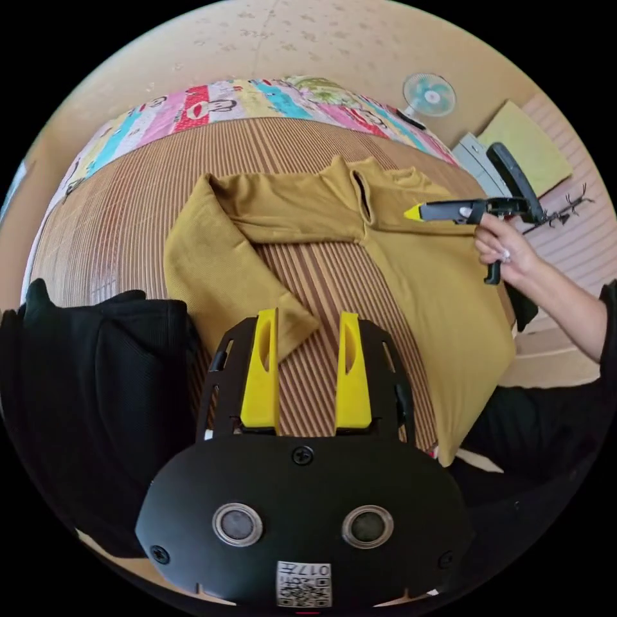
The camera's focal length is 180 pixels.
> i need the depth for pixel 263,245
20.9 centimeters
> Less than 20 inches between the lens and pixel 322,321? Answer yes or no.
Yes
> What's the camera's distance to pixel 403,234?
27.0 centimeters
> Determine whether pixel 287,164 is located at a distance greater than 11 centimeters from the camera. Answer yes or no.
Yes
